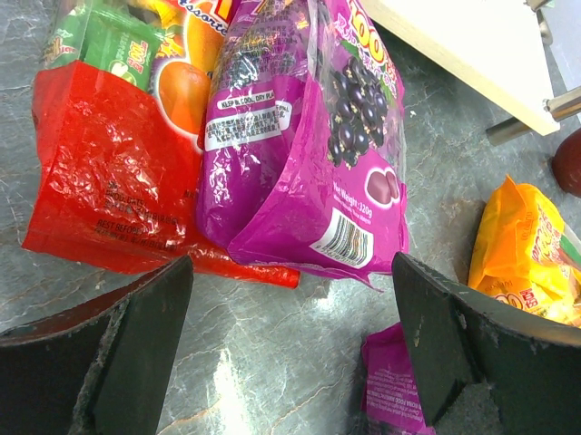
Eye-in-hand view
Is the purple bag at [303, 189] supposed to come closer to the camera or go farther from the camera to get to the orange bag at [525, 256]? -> farther
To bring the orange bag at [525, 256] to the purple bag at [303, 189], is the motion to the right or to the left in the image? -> left
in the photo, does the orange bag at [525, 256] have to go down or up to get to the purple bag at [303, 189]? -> up
